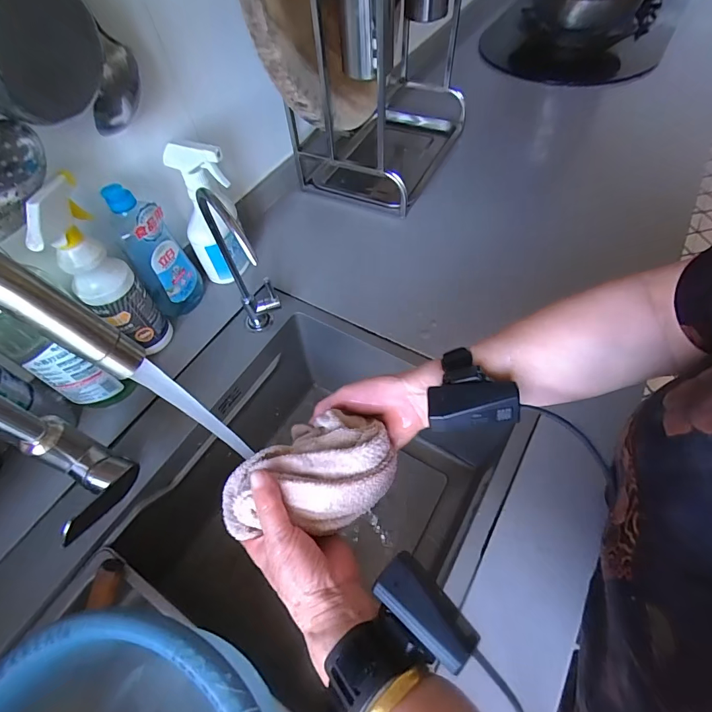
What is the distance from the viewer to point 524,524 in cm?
42.5

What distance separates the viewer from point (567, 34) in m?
0.915

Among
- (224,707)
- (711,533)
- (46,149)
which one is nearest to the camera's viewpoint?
(711,533)

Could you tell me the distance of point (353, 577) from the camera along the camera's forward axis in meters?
0.299

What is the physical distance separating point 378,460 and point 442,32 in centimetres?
101.7

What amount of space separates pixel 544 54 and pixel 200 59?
0.854 metres

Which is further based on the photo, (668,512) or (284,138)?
(284,138)

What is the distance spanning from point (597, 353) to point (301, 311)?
417 mm

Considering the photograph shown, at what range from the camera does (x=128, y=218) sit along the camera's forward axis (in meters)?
0.497

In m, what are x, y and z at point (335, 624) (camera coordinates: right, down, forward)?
(-0.014, 0.179, 0.266)

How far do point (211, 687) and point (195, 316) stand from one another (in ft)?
1.585

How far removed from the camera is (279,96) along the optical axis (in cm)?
60.1

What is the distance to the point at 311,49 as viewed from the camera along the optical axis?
576mm

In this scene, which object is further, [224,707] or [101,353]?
[224,707]

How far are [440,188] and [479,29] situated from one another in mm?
555

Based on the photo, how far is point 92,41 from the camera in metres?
0.367

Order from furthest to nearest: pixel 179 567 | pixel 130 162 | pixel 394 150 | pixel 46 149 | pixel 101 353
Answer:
pixel 394 150, pixel 179 567, pixel 130 162, pixel 46 149, pixel 101 353

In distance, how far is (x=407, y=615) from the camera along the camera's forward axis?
0.258 metres

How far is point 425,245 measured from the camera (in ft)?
4.207

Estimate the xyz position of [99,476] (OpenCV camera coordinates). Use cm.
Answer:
(-26.3, 12.3, 40.7)

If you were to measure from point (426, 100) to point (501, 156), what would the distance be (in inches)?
13.89

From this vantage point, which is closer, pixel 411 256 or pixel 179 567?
pixel 179 567

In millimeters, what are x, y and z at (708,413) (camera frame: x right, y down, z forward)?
(158, 26, 178)
